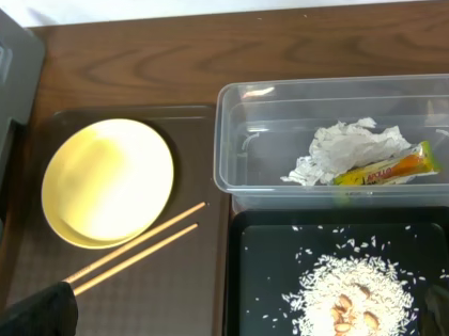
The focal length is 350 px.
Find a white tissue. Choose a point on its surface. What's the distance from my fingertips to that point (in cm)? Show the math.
Where the fingertips would meet: at (242, 314), depth ≈ 9.5 cm
White tissue: at (346, 146), depth ≈ 44.0 cm
Ahead = object depth − fingertip depth = 44.0 − 9.5 = 34.5 cm
Right of the fingertips ≈ 13.2 cm
Down from the fingertips ≈ -8.6 cm
Total distance = √(ahead² + right² + down²) = √(34.5² + 13.2² + (-8.6)²) = 37.9 cm
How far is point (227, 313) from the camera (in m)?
0.40
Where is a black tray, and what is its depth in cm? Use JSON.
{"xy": [432, 246], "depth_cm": 40.9}
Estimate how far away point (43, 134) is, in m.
0.52
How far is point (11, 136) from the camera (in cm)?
51.1
